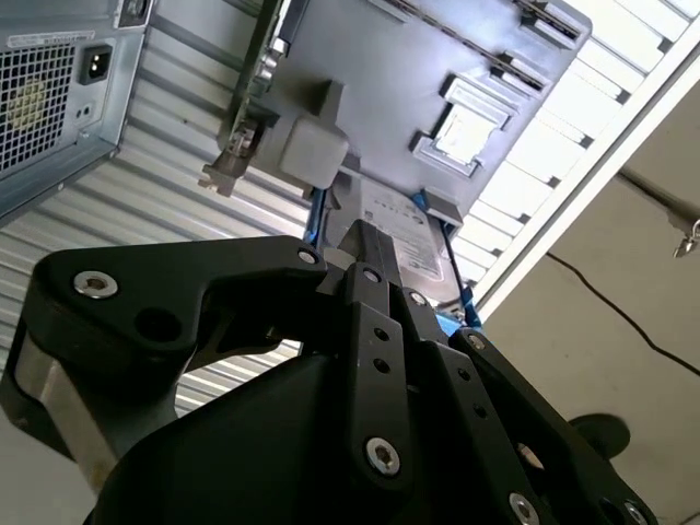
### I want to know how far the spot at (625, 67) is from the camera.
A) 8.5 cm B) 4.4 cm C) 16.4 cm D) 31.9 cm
D

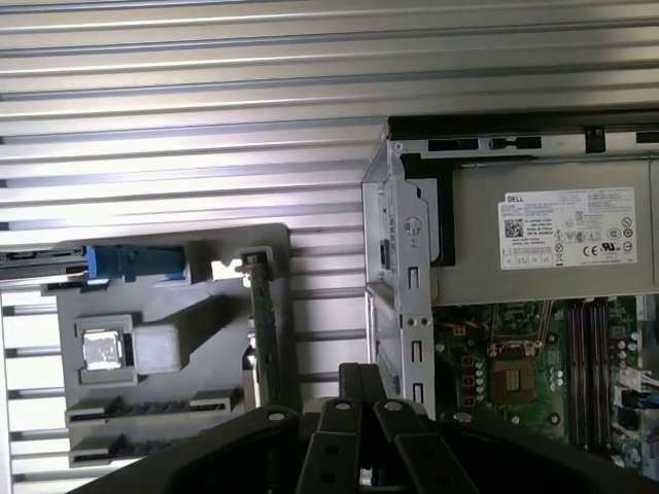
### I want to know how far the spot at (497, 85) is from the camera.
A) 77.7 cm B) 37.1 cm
B

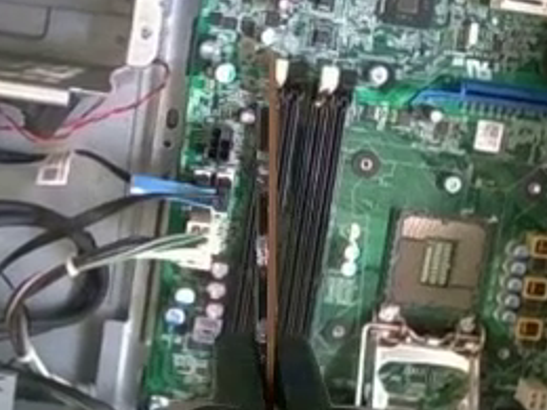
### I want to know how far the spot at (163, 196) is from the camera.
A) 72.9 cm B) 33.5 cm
B

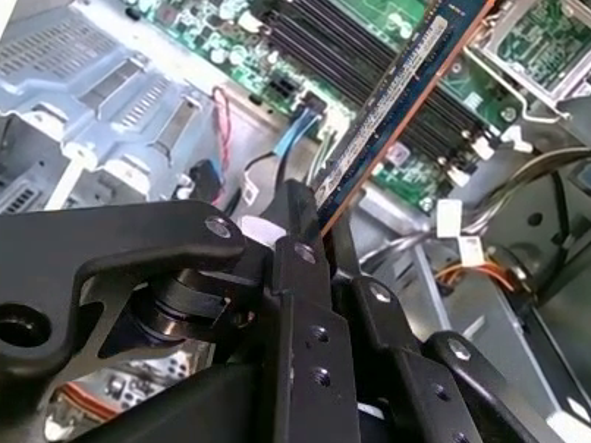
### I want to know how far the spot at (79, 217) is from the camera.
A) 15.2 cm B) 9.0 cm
B

